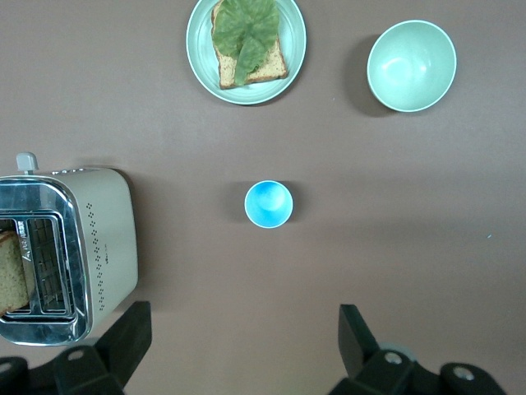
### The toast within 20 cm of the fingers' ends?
no

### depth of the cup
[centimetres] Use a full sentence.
From the look of it, the cup is 58.4 cm from the camera.

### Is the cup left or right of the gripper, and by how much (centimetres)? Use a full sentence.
Relative to the jaws, the side-to-side position of the cup is 1.7 cm right.

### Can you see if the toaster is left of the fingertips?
yes

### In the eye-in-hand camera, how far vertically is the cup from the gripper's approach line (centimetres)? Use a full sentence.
In the wrist camera image, the vertical offset of the cup from the gripper's pointing line is 2.1 cm up.

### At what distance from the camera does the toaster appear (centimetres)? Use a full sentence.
The toaster has a depth from the camera of 43.8 cm.

